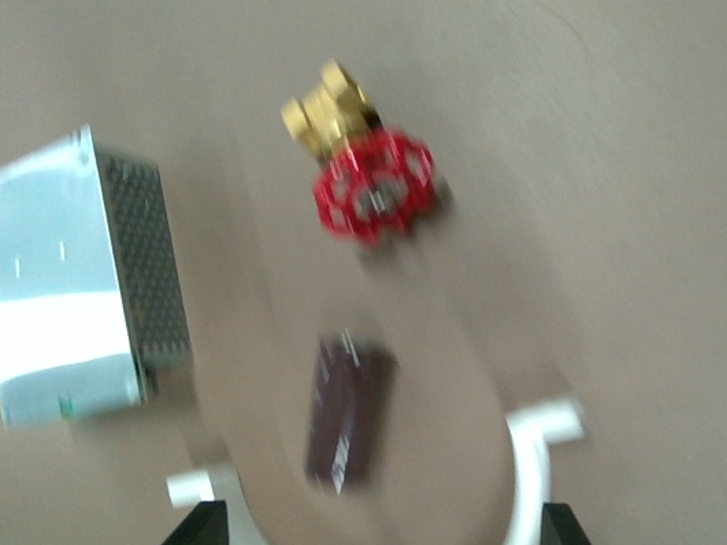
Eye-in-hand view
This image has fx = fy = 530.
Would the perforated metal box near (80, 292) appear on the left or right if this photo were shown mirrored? right
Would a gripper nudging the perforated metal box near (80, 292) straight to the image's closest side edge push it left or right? left
